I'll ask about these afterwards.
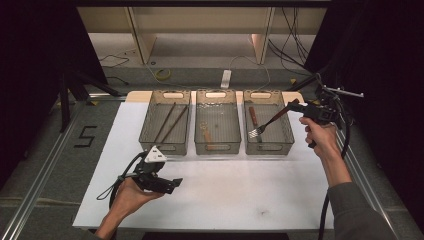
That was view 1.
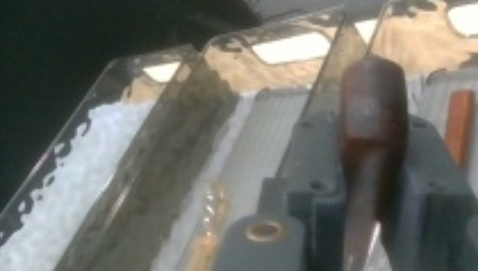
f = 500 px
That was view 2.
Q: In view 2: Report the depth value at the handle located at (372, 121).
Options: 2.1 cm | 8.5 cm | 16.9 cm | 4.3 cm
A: 8.5 cm
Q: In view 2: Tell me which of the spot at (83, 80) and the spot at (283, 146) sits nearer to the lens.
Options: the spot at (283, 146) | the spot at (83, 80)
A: the spot at (283, 146)
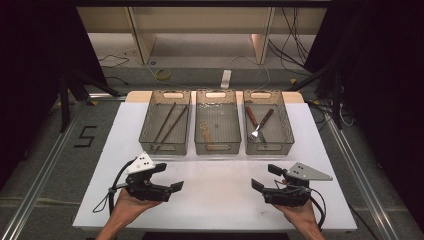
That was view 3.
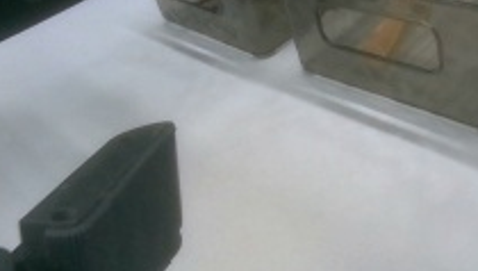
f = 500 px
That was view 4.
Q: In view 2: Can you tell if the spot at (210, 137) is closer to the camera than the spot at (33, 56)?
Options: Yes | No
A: Yes
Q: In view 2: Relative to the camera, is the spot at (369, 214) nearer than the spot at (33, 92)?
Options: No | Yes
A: Yes
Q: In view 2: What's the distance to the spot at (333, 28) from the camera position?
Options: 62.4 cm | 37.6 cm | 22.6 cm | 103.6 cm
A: 37.6 cm
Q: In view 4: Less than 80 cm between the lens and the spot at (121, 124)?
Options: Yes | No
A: Yes
